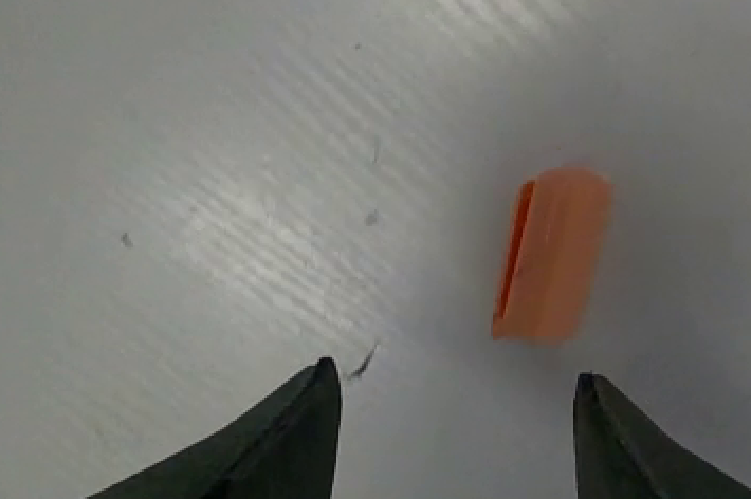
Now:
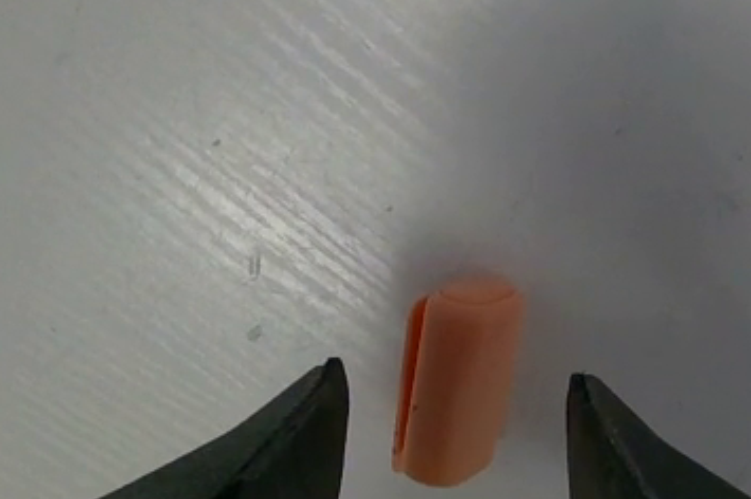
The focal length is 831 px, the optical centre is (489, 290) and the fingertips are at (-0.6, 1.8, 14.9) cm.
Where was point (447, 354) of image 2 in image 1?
[550, 225]
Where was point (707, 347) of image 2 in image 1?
out of view
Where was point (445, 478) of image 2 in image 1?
[542, 337]
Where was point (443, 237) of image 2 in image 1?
[545, 134]
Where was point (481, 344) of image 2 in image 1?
[578, 222]
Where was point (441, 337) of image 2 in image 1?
[545, 210]
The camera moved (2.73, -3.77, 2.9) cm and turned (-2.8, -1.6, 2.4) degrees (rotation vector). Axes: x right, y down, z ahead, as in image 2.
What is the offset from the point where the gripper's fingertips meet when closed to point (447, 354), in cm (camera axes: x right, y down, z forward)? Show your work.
Same point in image 1: (550, 225)
Lens distortion: small
With the camera's turn undone = (550, 225) rotated by (2.8, 1.6, -2.4) degrees = (570, 181)
Shift in y = 181 - 354 = -173 px
Pixels from centre = 181 - 290 = -109 px
Depth = (focal length * move down - pixels from centre * move ahead) / shift = (831 * (-3.77) - (-109) * 2.9) / (-173) = (-3132.87 - (-316.1)) / (-173) = -2816.77 / (-173) = 16.3 cm
Right of the camera = (x - centre x) * depth / focal length = (447 - 489) * 16.3 / 831 = -0.8 cm
Down from the camera = (y - centre y) * depth / focal length = (354 - 290) * 16.3 / 831 = 1.3 cm
Offset = (right, down, depth) - fingertips = (-0.8, 1.3, 16.3) - (-0.6, 1.8, 14.9) = (-0.2, -0.5, 1.4) cm
If I closed now, would that point be between the fingertips? maybe
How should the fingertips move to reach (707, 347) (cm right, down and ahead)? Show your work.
Same point in image 1: out of view, so can't triangulate
Depth: about 17.9 cm
Right of the camera = (x - centre x) * depth / focal length = (707 - 489) * 17.9 / 831 = 4.7 cm
Down from the camera = (y - centre y) * depth / focal length = (347 - 290) * 17.9 / 831 = 1.2 cm
Offset = (right, down, depth) - fingertips = (4.7, 1.2, 17.9) - (-0.6, 1.8, 14.9) = (5.3, -0.6, 3.0) cm
If I closed now, would that point be between the fingertips? no
